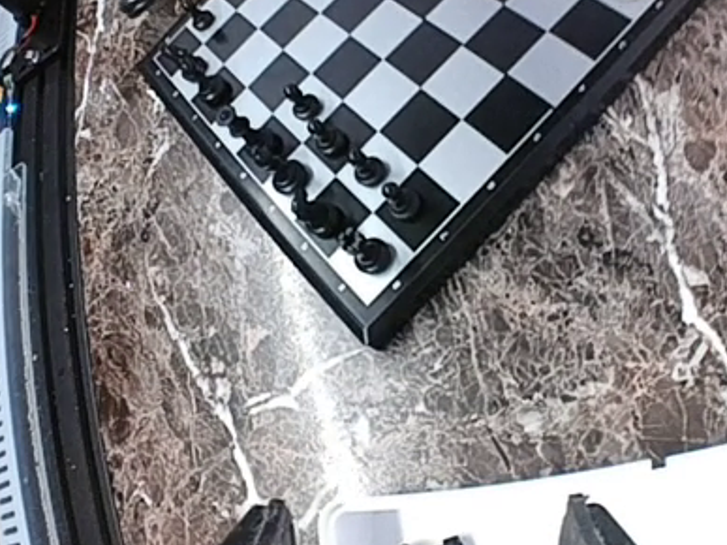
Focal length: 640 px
How far from the camera would you say the surface at column 583, row 414 is? Roughly is fine. Answer in a sentence. I'd estimate 26 cm.
Which one is farther, camera-wise: the surface at column 508, row 128 or the surface at column 145, row 249? Tell me briefly. Probably the surface at column 145, row 249.
Would you say the surface at column 355, row 66 sits under 90 cm away from the camera? yep
please estimate depth for the surface at column 252, row 295
Roughly is fine. Answer in a sentence. That's 35 cm.
The surface at column 312, row 493: less than 10 cm from camera? nope
What is the depth value of the surface at column 132, row 164? Roughly is fine. Tell me briefly. 42 cm, roughly.
distance from the surface at column 583, row 414 to the surface at column 145, row 249? Roughly is fine. Tell me briefly. approx 28 cm
distance the surface at column 252, row 295 and the surface at column 508, row 128
Roughly is fine. Tell me briefly. approx 16 cm
